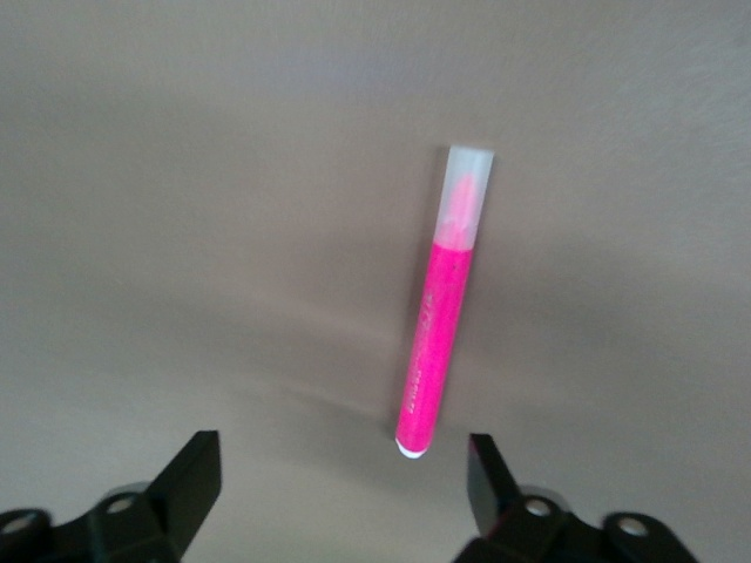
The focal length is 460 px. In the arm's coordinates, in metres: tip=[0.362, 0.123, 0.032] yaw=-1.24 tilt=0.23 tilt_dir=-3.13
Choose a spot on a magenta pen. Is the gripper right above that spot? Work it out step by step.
Magenta pen: pixel (467, 167)
Going straight down, the gripper lands at: (359, 386)
Gap right in the image ≈ 0.041 m
Gap up in the image ≈ 0.097 m
Image right, in the arm's axes = (cos(yaw), sin(yaw)) = (cos(-1.24), sin(-1.24)) = (0.325, -0.946)
Image up, in the arm's axes = (-sin(yaw), cos(yaw)) = (0.946, 0.325)
Move = gap right · image right + gap up · image up = 0.041 · (0.325, -0.946) + 0.097 · (0.946, 0.325) = (0.105, -0.007) m
Goal = tip + move = (0.362, 0.123) + (0.105, -0.007) = (0.467, 0.116) m
Distance to move = √(0.105² + (-0.007)²) = 0.105 m
Lined up (within 0.02 m)? 0.105 ≥ 0.02, so no
